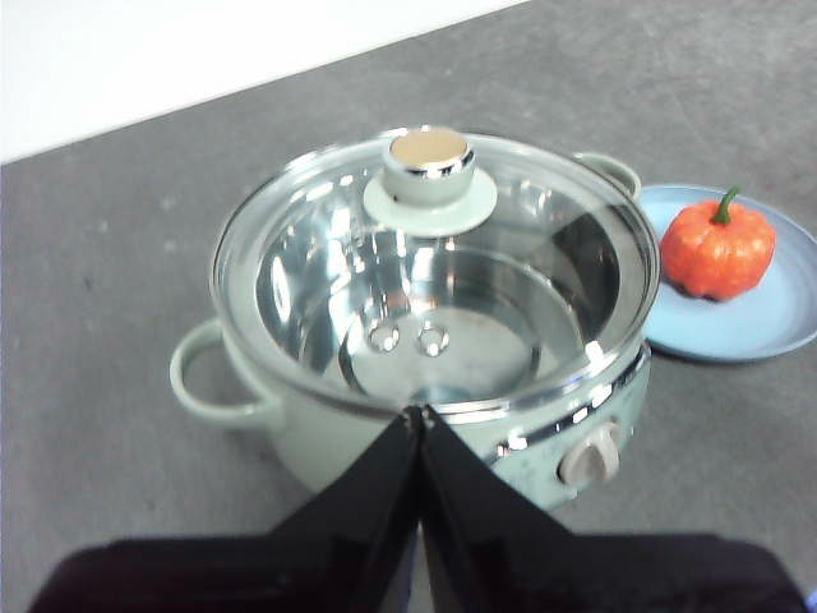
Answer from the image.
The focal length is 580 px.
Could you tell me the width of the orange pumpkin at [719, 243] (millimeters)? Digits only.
78
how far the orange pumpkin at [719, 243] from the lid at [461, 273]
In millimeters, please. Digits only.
194
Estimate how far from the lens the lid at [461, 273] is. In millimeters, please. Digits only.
395
